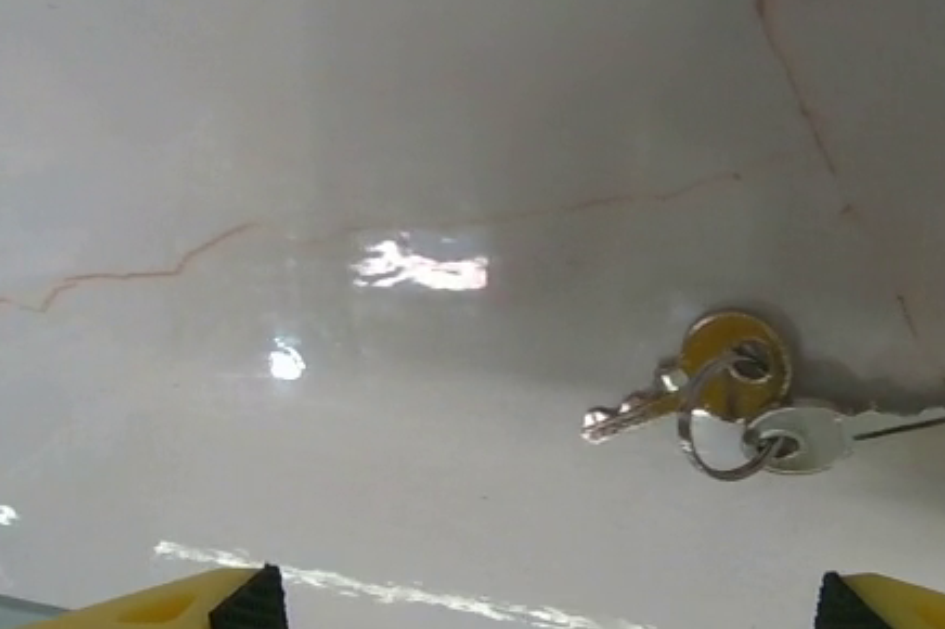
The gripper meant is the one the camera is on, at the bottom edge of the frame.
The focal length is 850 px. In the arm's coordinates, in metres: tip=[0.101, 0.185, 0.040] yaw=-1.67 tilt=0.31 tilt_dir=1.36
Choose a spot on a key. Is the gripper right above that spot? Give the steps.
Key: at (753, 384)
Where the gripper would land: (613, 468)
Offset right in the image: about 0.018 m
Offset up in the image: about 0.018 m
Image right, in the arm's axes = (cos(yaw), sin(yaw)) = (cos(-1.67), sin(-1.67)) = (-0.099, -0.995)
Image up, in the arm's axes = (-sin(yaw), cos(yaw)) = (0.995, -0.099)
Move = offset right * image right + offset up * image up = 0.018 * (-0.099, -0.995) + 0.018 * (0.995, -0.099) = (0.016, -0.020) m
Goal = tip + move = (0.101, 0.185) + (0.016, -0.020) = (0.117, 0.165) m
Distance to move = sqrt(0.016^2 + (-0.020)^2) = 0.026 m
Lined up (within 0.02 m)? 0.026 >= 0.02, so no
